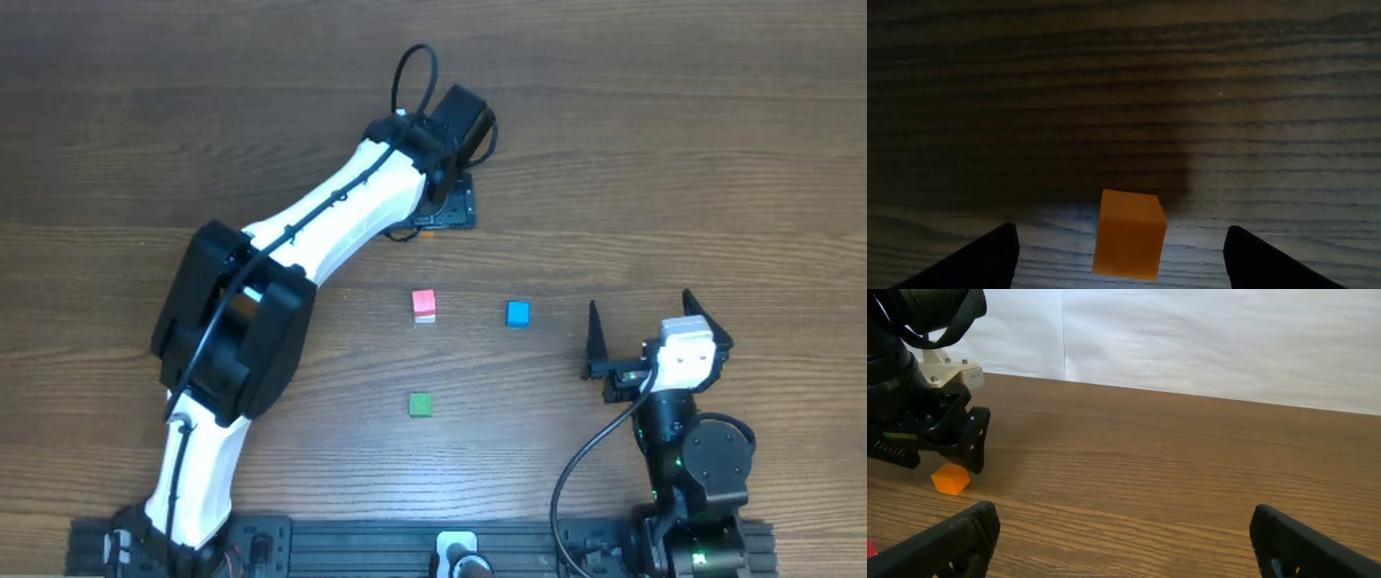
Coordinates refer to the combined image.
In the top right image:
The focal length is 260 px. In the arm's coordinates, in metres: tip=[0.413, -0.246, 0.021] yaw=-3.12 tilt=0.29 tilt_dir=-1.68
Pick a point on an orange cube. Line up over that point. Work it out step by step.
Orange cube: at (1128, 233)
Where the gripper would land: (1119, 239)
Gap right in the image ≈ 0.004 m
Gap up in the image ≈ 0.003 m
Image right, in the arm's axes = (cos(yaw), sin(yaw)) = (cos(-3.12), sin(-3.12)) = (-1.000, -0.022)
Image up, in the arm's axes = (-sin(yaw), cos(yaw)) = (0.022, -1.000)
Move = gap right × image right + gap up × image up = 0.004 × (-1.000, -0.022) + 0.003 × (0.022, -1.000) = (-0.004, -0.003) m
Target = tip + move = (0.413, -0.246) + (-0.004, -0.003) = (0.409, -0.249) m
Length of the move = √((-0.004)² + (-0.003)²) = 0.005 m
Lined up before the move (within 0.02 m)? 0.005 < 0.02, so yes
